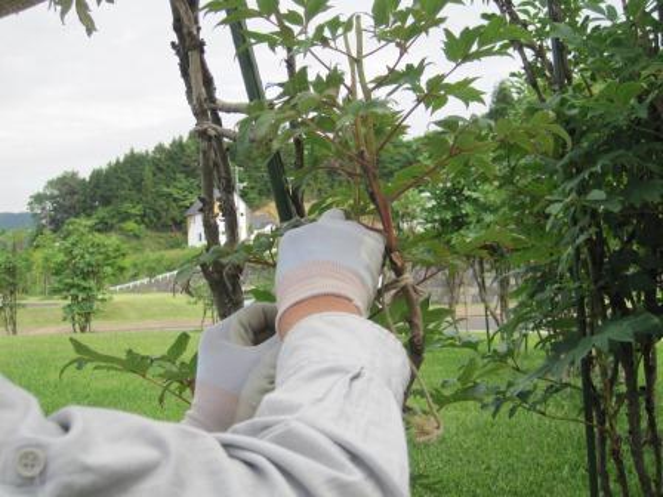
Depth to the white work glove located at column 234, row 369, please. 1.113 m
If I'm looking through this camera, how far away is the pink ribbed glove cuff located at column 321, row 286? 1.096 m
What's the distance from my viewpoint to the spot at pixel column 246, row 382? 1.110 m
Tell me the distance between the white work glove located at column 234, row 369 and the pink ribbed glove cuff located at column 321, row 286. 0.117 m
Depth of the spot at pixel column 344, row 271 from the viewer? 1.100 m
